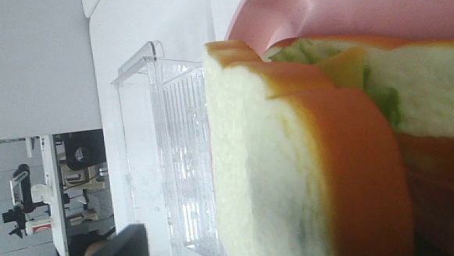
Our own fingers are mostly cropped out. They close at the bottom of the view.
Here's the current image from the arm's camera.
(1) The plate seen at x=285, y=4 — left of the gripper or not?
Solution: no
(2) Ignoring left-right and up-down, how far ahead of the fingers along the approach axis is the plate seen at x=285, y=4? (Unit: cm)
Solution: 10.7
